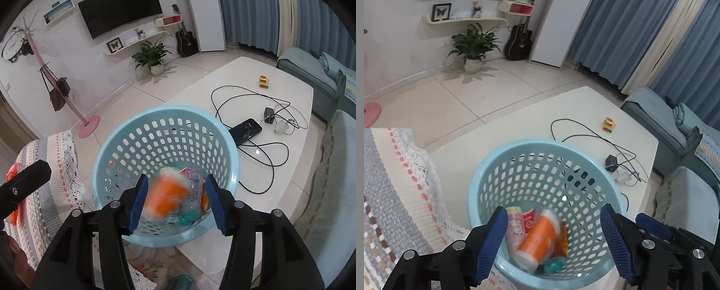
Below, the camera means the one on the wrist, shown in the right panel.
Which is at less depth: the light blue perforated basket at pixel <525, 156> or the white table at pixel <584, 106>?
light blue perforated basket

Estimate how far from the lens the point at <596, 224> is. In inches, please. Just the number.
13.3

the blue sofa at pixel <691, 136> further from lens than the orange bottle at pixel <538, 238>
yes

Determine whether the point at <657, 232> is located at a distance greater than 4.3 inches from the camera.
yes

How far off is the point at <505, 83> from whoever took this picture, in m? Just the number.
1.767

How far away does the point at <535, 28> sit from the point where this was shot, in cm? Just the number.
219.6

